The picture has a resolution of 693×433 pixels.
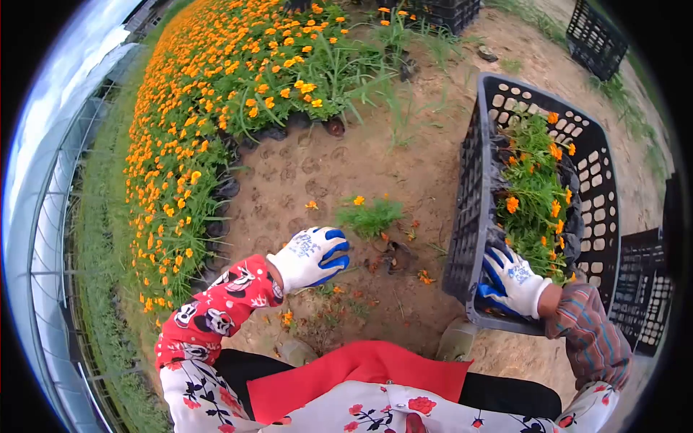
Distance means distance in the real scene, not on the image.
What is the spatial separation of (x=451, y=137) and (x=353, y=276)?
47.8 centimetres

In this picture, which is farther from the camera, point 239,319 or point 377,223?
point 377,223

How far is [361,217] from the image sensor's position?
1.596 ft

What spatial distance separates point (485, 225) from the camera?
10.19 inches

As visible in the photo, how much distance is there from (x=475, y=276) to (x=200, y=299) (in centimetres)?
38.1

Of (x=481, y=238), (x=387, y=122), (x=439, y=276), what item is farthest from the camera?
(x=387, y=122)

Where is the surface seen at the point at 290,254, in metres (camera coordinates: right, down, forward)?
(-0.077, 0.037, 0.317)

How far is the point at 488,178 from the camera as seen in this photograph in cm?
26.5

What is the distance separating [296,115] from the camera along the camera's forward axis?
683mm

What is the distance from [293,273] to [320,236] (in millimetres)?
73

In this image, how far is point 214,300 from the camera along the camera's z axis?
254 mm

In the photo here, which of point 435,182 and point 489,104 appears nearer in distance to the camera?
point 489,104

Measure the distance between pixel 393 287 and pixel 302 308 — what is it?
0.274m

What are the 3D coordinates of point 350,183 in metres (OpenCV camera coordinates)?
(0.021, -0.128, 0.615)

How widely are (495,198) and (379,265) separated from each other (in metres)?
0.330

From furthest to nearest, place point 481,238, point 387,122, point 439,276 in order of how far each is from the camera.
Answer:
1. point 387,122
2. point 439,276
3. point 481,238

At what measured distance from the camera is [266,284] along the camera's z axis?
275mm

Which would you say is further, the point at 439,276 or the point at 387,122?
the point at 387,122

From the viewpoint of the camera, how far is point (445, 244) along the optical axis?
0.508 m

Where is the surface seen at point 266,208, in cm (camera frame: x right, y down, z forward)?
(-25.2, -7.0, 70.1)

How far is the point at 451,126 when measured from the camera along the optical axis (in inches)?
21.03

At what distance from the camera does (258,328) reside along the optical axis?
2.196 feet

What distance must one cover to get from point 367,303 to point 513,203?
423 millimetres
